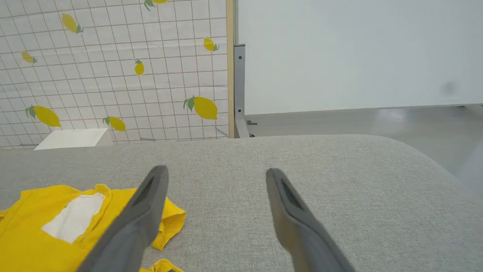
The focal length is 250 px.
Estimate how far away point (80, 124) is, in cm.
91.3
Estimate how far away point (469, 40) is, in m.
0.882
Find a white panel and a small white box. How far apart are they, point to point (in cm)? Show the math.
White panel: at (364, 40), depth ≈ 89.9 cm
Small white box: at (72, 138), depth ≈ 87.7 cm
Offset in the image plane ≈ 112.2 cm
Depth offset = 89.9 - 87.7 = 2.2 cm
Total distance = sqrt(offset in the image plane^2 + depth offset^2) = sqrt(112.2^2 + 2.2^2) = 112.2 cm
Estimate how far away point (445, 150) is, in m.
0.886
